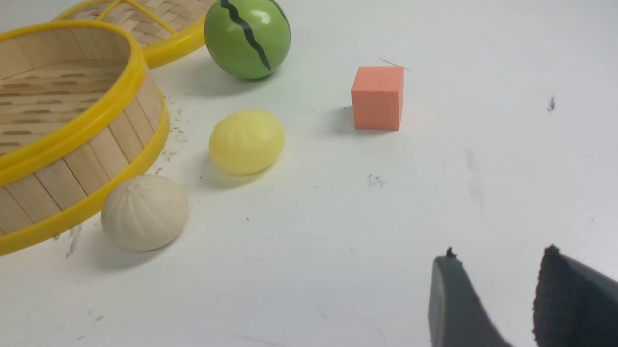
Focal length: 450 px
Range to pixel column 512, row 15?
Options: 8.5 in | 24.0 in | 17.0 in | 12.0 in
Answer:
17.0 in
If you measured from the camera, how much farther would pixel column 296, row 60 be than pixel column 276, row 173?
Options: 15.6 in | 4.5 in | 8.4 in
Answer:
4.5 in
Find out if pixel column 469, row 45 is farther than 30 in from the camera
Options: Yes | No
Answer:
No
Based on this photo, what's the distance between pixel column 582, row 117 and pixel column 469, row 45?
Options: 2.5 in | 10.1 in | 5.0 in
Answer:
5.0 in
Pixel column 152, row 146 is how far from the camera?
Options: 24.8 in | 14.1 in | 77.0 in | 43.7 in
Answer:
14.1 in
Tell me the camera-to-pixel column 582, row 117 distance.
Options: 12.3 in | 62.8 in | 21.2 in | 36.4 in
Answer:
12.3 in
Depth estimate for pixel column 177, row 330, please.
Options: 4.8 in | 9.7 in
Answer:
9.7 in
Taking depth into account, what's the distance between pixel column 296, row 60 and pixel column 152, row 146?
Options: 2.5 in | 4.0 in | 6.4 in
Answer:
6.4 in
